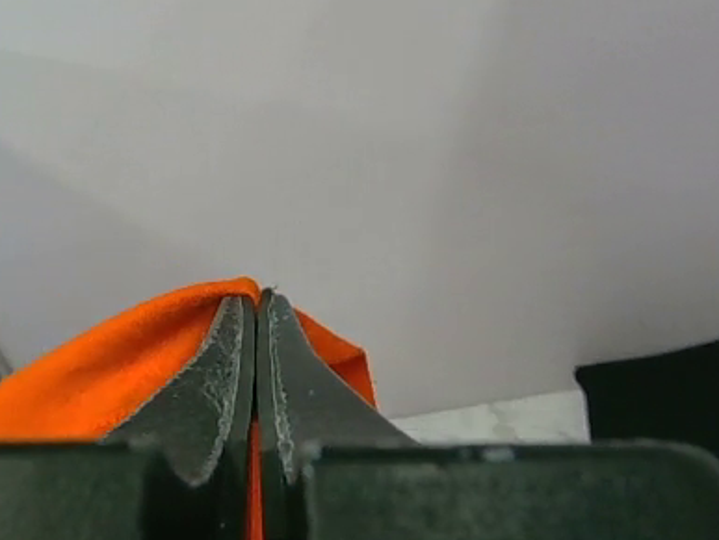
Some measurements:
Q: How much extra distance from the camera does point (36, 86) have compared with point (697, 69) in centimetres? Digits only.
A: 12.9
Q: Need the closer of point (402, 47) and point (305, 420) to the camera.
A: point (305, 420)
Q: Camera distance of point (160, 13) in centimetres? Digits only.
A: 82.9
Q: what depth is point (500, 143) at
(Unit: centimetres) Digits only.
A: 85.5
